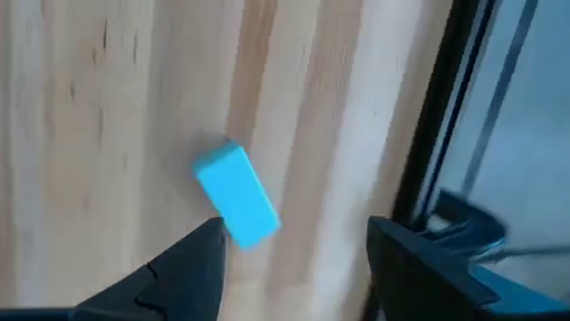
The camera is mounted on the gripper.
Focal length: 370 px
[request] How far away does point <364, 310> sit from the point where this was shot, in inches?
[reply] 12.6 inches
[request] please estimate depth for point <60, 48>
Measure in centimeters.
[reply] 16.2 centimeters
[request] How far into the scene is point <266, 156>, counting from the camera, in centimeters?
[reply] 22.7 centimeters
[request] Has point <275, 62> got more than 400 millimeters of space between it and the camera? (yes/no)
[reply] No
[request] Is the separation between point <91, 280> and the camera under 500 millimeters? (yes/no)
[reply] Yes
